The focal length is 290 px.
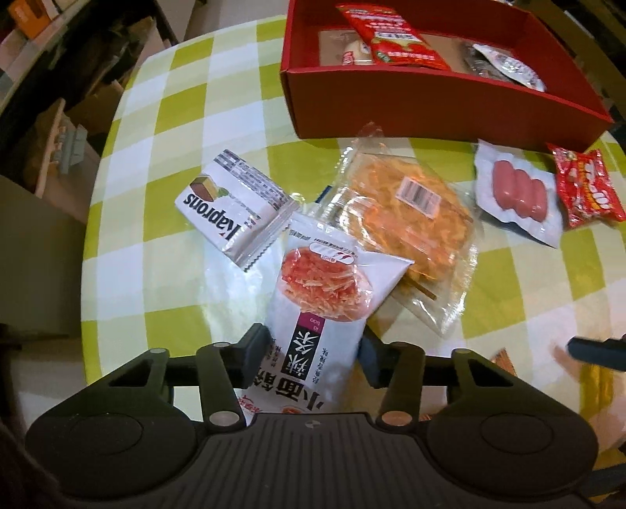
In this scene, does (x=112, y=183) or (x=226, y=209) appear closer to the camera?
(x=226, y=209)

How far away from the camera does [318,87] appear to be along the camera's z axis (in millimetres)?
157

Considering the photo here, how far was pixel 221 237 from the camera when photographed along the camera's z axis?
0.588 ft

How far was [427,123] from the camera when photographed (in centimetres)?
18.6

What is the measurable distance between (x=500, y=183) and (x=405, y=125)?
0.083 m

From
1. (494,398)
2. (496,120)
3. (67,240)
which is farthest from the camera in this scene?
(67,240)

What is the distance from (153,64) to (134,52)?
23.3 cm

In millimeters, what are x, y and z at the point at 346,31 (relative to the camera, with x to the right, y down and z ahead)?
(37, -257, 245)

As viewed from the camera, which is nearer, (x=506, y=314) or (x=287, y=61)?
(x=287, y=61)

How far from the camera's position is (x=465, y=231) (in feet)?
0.536

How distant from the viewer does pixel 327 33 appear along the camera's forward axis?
246 millimetres

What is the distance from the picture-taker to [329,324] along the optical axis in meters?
0.131

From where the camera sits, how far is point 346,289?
132 millimetres

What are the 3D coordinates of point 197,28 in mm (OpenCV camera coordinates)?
(-385, -795, 680)

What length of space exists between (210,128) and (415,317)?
0.221 m

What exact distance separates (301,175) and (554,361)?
24.1cm

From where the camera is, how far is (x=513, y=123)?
16.8cm

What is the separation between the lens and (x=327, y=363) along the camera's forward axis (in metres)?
0.131

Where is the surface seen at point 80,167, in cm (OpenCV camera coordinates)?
(-28.4, -12.1, 26.0)

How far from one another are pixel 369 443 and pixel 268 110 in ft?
0.801

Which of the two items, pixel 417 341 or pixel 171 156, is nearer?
pixel 417 341

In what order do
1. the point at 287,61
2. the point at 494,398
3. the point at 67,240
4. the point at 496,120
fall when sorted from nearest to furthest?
the point at 494,398, the point at 287,61, the point at 496,120, the point at 67,240

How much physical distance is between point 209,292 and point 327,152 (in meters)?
0.130
